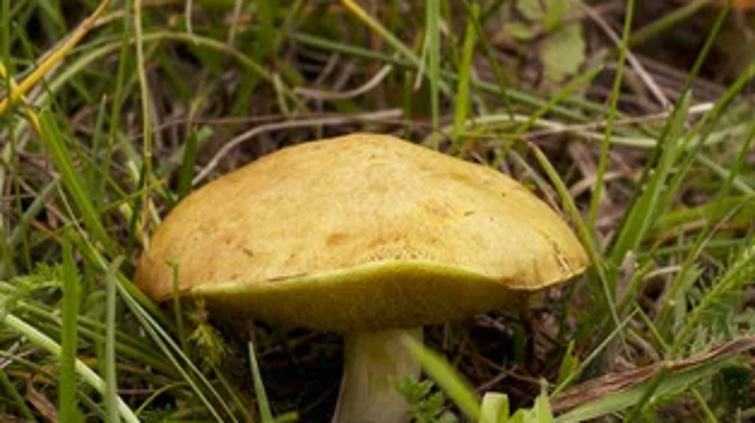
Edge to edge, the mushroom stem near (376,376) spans 14 mm.
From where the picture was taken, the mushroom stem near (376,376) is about 435 mm away.
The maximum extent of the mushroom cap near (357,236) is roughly 75 mm.
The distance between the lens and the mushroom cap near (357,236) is 391 mm.
